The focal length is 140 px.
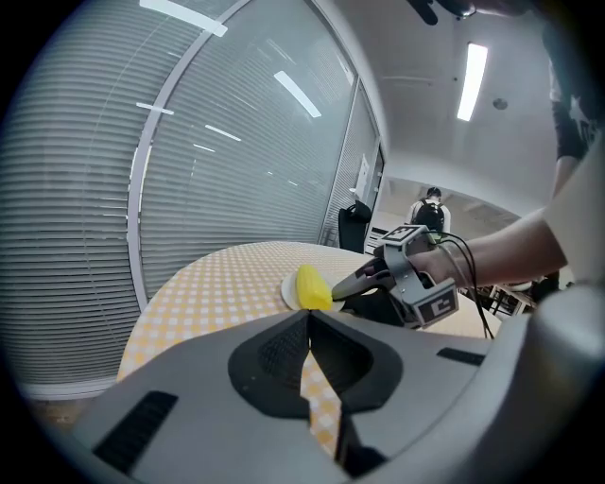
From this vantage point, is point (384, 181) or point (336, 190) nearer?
point (336, 190)

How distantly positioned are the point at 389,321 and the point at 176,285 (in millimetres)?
335

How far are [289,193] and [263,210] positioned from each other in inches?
7.31

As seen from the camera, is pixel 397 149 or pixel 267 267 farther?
pixel 397 149

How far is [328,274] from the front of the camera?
39.7 cm

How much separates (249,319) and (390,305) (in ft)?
0.661

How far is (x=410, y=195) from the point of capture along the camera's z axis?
2601 mm

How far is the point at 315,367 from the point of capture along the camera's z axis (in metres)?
0.128

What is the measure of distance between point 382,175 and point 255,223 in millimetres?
2884

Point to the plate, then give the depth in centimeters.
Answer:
(288,292), 26.0 centimeters

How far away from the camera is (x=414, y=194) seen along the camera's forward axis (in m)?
2.506

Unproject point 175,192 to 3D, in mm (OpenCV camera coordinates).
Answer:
(-395, -154, 340)

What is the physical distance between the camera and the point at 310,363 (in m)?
0.137

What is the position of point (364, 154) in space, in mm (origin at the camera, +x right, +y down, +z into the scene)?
(690, -993, 1396)

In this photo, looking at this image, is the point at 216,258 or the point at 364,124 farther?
the point at 364,124

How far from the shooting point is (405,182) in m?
2.355

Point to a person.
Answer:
[430,213]

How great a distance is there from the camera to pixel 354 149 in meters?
1.153

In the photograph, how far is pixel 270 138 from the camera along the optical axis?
53.1 cm
